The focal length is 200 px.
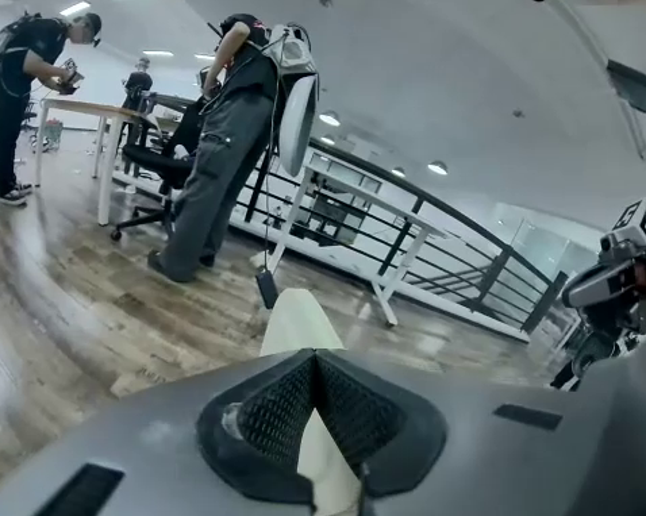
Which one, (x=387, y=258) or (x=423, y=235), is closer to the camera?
(x=423, y=235)

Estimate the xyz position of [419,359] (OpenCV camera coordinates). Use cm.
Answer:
(62.9, 66.1, 119.7)

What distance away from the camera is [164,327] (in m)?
0.659

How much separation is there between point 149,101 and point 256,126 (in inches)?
70.77

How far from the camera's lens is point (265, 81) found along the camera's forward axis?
663 mm

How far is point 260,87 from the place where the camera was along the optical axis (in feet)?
2.177

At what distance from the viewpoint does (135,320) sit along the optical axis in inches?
23.79

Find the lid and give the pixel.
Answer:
(299,316)

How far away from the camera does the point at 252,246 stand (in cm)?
164.3

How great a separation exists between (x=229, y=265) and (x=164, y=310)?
56.6 cm

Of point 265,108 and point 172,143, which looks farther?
point 172,143

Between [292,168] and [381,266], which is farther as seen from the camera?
[381,266]

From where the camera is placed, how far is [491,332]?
2170 mm

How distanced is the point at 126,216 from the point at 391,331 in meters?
2.122

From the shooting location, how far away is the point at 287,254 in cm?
180.6

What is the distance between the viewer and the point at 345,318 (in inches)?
51.70

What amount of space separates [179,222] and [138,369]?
0.623 m

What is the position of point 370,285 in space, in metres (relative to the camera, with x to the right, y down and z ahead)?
(0.465, 0.269, 1.953)
